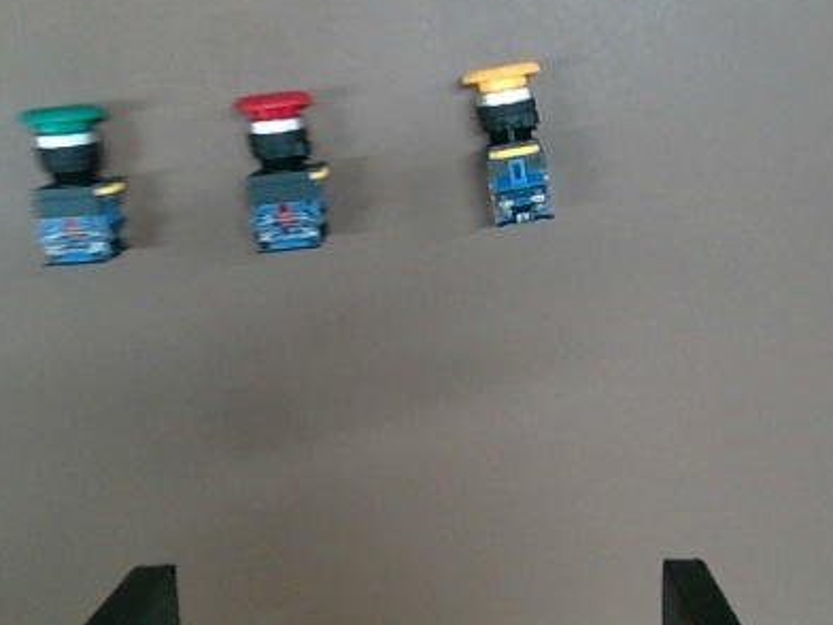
Where would you grab the red-capped button near [287, 103], its right or left side, to pull it in toward the middle of the image? -> right
If I drag the yellow cap near [504, 77] straight toward the red-capped button near [287, 103], which way does it move in the image, right or left? -> left
